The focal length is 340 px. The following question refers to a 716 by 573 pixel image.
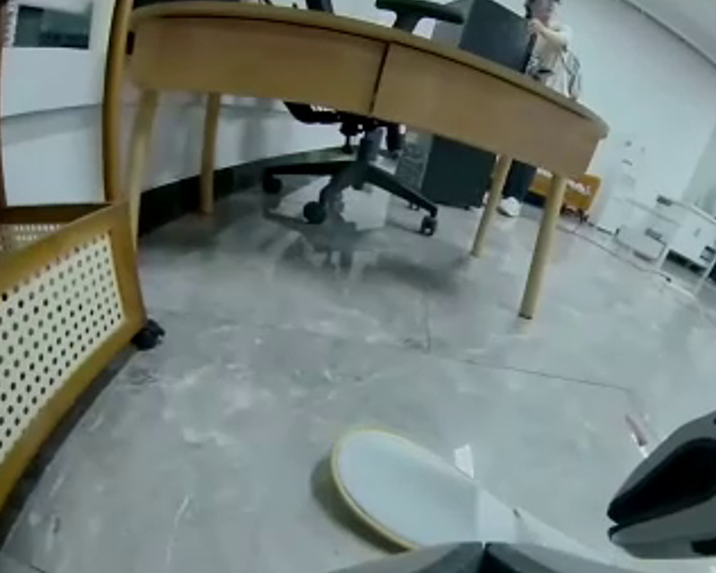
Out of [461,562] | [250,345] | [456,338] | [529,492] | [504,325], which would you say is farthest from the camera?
[504,325]

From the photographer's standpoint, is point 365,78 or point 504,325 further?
point 504,325

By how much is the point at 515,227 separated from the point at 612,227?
3503mm

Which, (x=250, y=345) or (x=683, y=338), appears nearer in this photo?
(x=250, y=345)

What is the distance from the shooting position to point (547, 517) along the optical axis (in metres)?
0.26

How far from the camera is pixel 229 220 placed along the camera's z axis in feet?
3.41

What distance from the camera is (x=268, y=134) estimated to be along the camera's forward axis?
1.50 meters

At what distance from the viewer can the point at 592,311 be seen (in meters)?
0.88

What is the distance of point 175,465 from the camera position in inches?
12.24

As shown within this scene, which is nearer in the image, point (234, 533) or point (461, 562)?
point (461, 562)

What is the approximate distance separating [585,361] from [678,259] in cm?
540.3

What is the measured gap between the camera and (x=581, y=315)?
816 mm

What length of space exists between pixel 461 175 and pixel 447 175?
90mm

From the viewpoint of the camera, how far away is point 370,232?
3.733 ft

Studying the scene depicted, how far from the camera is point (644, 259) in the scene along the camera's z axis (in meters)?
2.75

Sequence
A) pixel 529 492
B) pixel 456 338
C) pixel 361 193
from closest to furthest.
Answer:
pixel 529 492 < pixel 456 338 < pixel 361 193

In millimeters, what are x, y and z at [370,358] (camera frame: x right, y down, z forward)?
(16, 105, 504)

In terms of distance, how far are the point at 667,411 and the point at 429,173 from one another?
5.403ft

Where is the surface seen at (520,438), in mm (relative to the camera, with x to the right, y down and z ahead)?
(199, 191, 372)

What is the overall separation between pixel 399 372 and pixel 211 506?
0.959ft

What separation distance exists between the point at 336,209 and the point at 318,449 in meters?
1.10

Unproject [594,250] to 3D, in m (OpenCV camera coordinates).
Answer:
(1.615, -0.335, 2.066)

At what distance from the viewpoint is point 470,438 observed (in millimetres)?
368
